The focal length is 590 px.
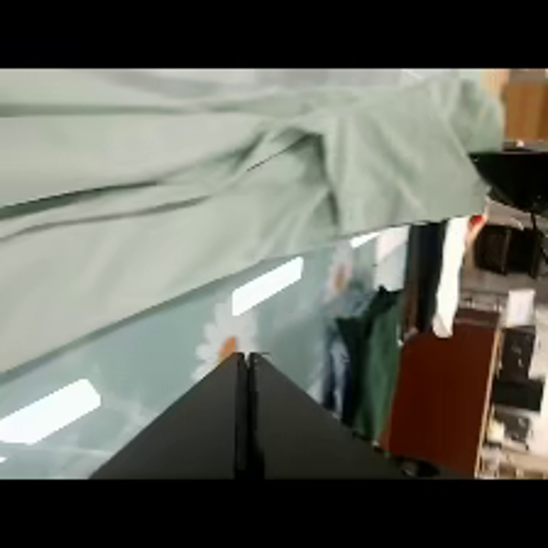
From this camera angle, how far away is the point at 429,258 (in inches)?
48.88

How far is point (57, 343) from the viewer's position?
1.088 feet

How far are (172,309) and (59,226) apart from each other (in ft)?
0.437

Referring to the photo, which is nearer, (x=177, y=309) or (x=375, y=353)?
(x=177, y=309)

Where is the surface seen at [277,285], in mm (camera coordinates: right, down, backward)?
(23, 2, -604)

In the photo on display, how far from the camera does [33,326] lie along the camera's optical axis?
31.3 centimetres

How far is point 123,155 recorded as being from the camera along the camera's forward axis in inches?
13.93

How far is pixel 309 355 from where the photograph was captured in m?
0.731

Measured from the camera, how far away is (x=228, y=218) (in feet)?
1.583

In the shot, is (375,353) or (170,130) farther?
(375,353)

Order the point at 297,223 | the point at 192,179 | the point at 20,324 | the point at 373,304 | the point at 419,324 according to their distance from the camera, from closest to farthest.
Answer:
the point at 20,324 < the point at 192,179 < the point at 297,223 < the point at 373,304 < the point at 419,324

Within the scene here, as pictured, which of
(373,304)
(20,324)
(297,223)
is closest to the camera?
(20,324)

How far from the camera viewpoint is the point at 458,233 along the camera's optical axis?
1.422 metres

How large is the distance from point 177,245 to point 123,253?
5.9 cm

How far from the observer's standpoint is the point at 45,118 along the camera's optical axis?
295 millimetres

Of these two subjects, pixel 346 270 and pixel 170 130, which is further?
pixel 346 270

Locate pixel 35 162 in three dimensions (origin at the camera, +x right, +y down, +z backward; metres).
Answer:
(-0.111, -0.061, -0.295)

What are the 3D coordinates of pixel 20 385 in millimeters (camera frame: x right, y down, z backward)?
(-125, 54, -313)

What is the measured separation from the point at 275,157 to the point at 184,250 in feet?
0.512

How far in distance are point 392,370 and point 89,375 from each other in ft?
2.121

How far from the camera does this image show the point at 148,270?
395 millimetres

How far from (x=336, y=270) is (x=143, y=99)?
1.500ft

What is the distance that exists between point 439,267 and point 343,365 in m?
0.516
